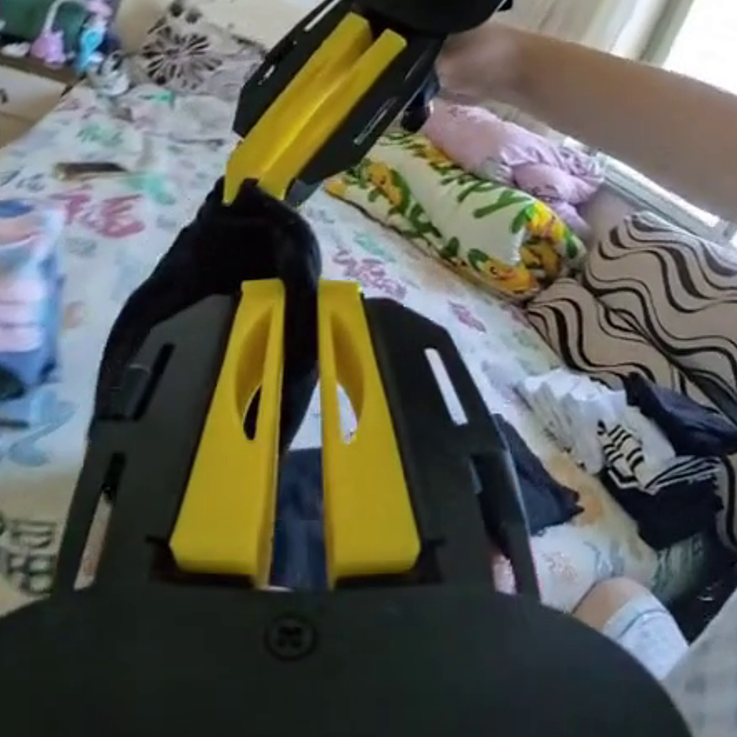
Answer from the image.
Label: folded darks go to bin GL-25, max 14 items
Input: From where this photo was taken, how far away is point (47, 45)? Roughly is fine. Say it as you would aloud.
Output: Five feet
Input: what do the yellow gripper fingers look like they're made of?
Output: They look like they're made of plastic.
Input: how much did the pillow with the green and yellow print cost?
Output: Can't tell the price from a photo.
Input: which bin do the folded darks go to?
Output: The folded darks go to bin GL-25.
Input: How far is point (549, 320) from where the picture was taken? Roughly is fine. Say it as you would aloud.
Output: Six feet
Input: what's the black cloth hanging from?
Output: It's hanging from the yellow jaws of the upper gripper.
